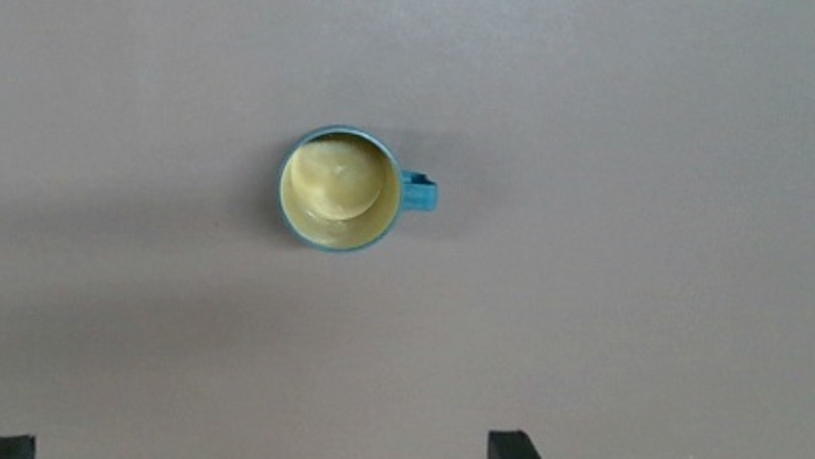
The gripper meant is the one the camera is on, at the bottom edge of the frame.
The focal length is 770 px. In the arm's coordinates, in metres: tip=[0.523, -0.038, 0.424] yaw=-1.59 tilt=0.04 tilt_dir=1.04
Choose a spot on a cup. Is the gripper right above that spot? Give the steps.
Cup: at (345, 190)
Where the gripper would land: (313, 193)
Error right in the picture ~ 0.025 m
Error up in the picture ~ 0.001 m
Picture right, in the arm's axes = (cos(yaw), sin(yaw)) = (cos(-1.59), sin(-1.59)) = (-0.019, -1.000)
Picture up, in the arm's axes = (-sin(yaw), cos(yaw)) = (1.000, -0.019)
Move = error right * picture right + error up * picture up = 0.025 * (-0.019, -1.000) + 0.001 * (1.000, -0.019) = (0.001, -0.025) m
Target = tip + move = (0.523, -0.038) + (0.001, -0.025) = (0.524, -0.063) m
Distance to move = sqrt(0.001**2 + (-0.025)**2) = 0.025 m
Lined up (within 0.02 m)? 0.025 >= 0.02, so no
